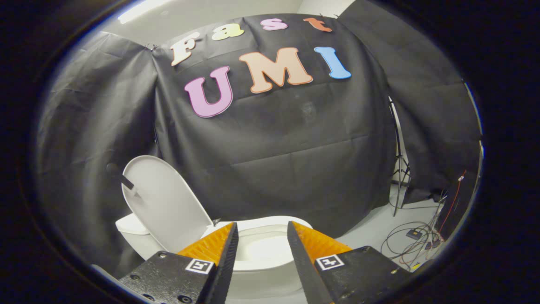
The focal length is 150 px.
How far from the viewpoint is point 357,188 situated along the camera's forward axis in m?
0.660

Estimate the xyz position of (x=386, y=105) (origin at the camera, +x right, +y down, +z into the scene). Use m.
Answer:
(0.687, -0.321, 0.633)

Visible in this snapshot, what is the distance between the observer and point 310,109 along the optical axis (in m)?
0.673

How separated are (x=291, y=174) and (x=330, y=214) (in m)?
0.333

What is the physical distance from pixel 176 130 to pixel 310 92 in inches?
29.77

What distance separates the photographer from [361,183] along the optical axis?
25.88 inches

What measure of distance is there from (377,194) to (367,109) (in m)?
0.539

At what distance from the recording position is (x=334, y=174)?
0.666 meters

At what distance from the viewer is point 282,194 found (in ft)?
2.253

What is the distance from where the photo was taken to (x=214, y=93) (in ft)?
2.339

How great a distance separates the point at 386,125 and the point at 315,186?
0.570m

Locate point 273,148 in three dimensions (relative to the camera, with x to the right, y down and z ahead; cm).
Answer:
(1.7, -2.1, 68.6)

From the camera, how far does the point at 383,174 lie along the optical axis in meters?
0.650

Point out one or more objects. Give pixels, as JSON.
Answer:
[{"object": "tank", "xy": [130, 226]}]

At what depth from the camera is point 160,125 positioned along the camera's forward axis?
0.681 meters
